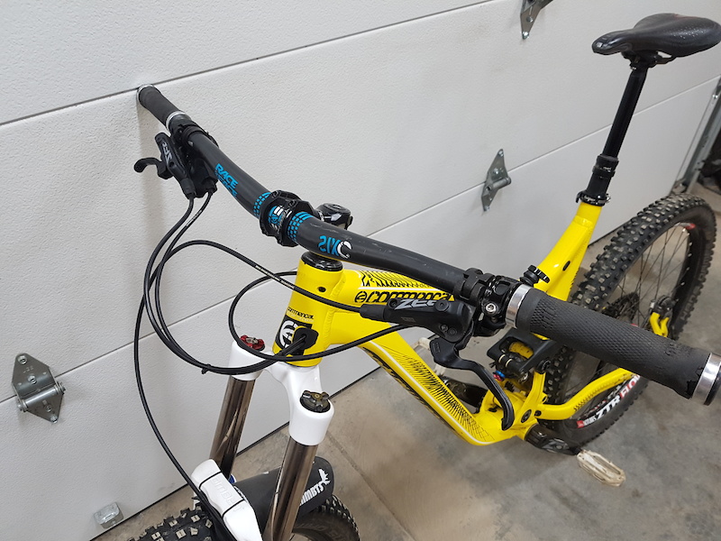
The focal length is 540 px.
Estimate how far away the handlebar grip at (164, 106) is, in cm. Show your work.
Edges: (138, 89), (185, 115)
Real size ~ 7.6 cm
Size in the image = sqrt((185 - 138)**2 + (115 - 89)**2) = 54 px
Depth = focal length * real size / size in the image = 540 * 7.6 / 54 = 76.0 cm
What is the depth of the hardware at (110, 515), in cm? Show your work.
Edges: (96, 523), (120, 509)
Real size ~ 6.4 cm
Size in the image = sqrt((120 - 96)**2 + (523 - 509)**2) = 28 px
Depth = focal length * real size / size in the image = 540 * 6.4 / 28 = 123.4 cm
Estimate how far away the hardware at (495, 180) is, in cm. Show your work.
Edges: (502, 148), (485, 211)
Real size ~ 17.4 cm
Size in the image = sqrt((502 - 485)**2 + (211 - 148)**2) = 65 px
Depth = focal length * real size / size in the image = 540 * 17.4 / 65 = 144.6 cm
